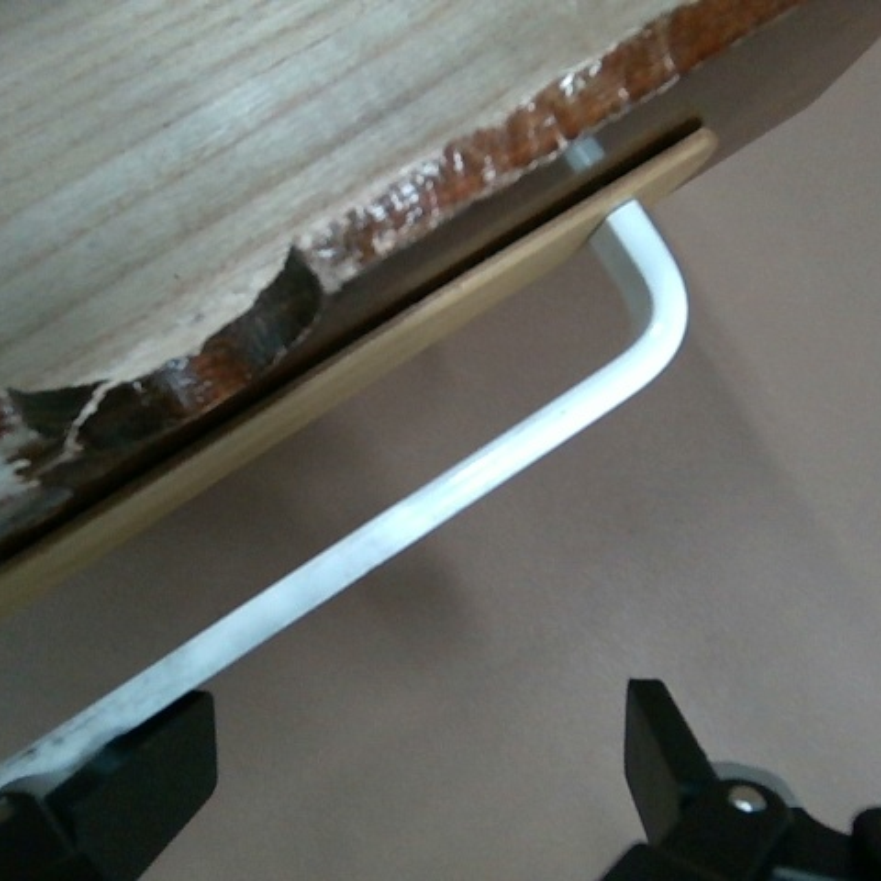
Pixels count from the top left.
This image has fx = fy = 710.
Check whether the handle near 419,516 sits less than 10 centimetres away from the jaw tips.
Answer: yes
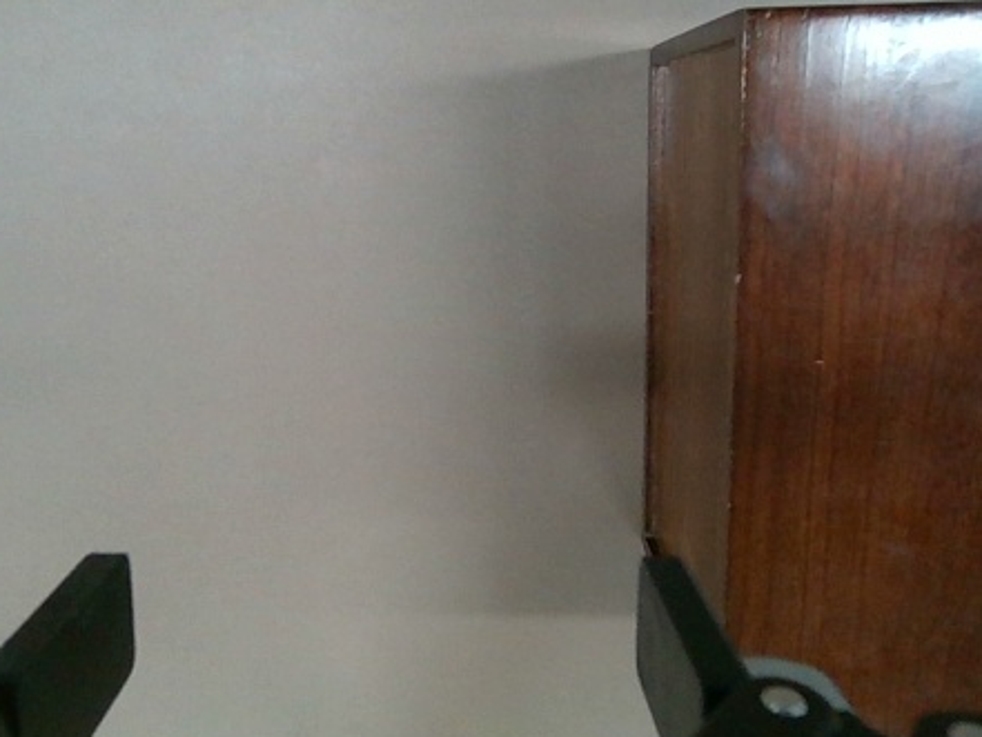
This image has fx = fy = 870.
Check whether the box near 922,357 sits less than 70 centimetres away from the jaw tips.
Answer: yes
